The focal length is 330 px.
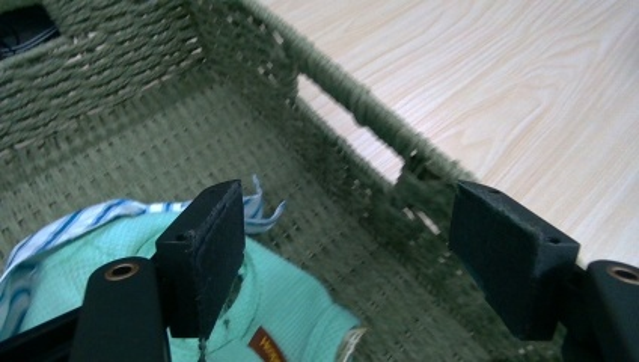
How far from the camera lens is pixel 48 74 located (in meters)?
0.237

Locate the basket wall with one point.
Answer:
[339, 127]

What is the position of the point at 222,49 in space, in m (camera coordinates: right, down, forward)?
(-0.074, -0.101, 0.251)

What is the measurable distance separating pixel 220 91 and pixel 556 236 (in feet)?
0.910

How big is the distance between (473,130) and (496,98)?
0.048m

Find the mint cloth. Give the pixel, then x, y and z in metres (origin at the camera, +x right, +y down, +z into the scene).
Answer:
[288,302], at (-0.017, 0.069, 0.185)

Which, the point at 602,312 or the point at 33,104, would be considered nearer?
the point at 602,312

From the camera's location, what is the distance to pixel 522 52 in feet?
1.086

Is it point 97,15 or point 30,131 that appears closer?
point 97,15

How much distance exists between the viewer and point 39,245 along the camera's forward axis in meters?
0.158

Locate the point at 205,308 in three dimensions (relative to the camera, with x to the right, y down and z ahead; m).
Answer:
(-0.025, 0.028, 0.072)

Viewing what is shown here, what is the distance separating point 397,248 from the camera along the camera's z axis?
0.702ft

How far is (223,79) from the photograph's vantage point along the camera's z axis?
29.5 cm

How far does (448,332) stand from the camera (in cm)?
20.1

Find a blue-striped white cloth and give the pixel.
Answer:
(67, 222)

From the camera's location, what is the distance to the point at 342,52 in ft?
1.073

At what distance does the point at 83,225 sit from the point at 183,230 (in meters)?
0.131

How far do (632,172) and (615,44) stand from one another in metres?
0.166

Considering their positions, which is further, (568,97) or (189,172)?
(568,97)

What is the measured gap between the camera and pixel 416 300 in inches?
8.24
